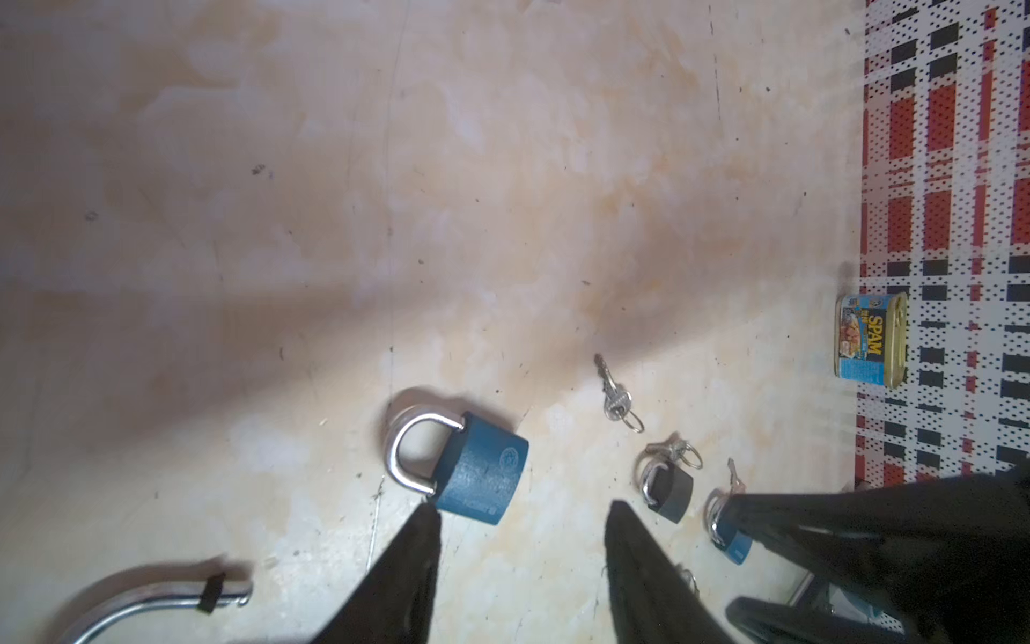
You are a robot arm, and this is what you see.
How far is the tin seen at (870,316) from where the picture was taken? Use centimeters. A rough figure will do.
Around 41 cm.

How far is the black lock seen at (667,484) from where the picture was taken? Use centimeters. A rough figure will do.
Around 24 cm.

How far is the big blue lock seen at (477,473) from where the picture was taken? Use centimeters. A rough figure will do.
Around 15 cm.

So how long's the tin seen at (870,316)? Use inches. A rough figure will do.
around 4 in

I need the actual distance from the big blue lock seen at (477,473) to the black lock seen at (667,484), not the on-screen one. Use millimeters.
I'd say 150 mm.

